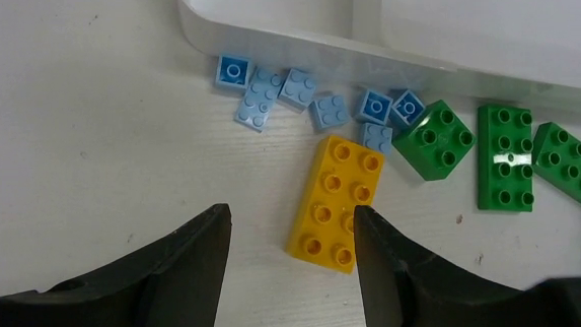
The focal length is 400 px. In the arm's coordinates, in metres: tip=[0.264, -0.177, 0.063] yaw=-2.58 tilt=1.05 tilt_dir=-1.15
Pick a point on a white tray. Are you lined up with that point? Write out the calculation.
White tray: at (415, 4)
Spot straight below the gripper: (273, 217)
Error right in the picture ≈ 0.083 m
Error up in the picture ≈ 0.126 m
Picture right, in the arm's axes = (cos(yaw), sin(yaw)) = (cos(-2.58), sin(-2.58)) = (-0.846, -0.533)
Picture up, in the arm's axes = (-sin(yaw), cos(yaw)) = (0.533, -0.846)
Move = error right × picture right + error up × picture up = 0.083 × (-0.846, -0.533) + 0.126 × (0.533, -0.846) = (-0.003, -0.151) m
Target = tip + move = (0.264, -0.177) + (-0.003, -0.151) = (0.261, -0.328) m
Length of the move = √((-0.003)² + (-0.151)²) = 0.151 m
Lined up (within 0.02 m)? 0.151 ≥ 0.02, so no
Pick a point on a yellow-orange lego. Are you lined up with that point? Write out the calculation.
Yellow-orange lego: at (345, 172)
Spot straight below the gripper: (273, 217)
Error right in the picture ≈ 0.033 m
Error up in the picture ≈ 0.022 m
Picture right, in the arm's axes = (cos(yaw), sin(yaw)) = (cos(-2.58), sin(-2.58)) = (-0.846, -0.533)
Picture up, in the arm's axes = (-sin(yaw), cos(yaw)) = (0.533, -0.846)
Move = error right × picture right + error up × picture up = 0.033 × (-0.846, -0.533) + 0.022 × (0.533, -0.846) = (-0.016, -0.036) m
Target = tip + move = (0.264, -0.177) + (-0.016, -0.036) = (0.248, -0.213) m
Length of the move = √((-0.016)² + (-0.036)²) = 0.039 m
Lined up (within 0.02 m)? 0.039 ≥ 0.02, so no
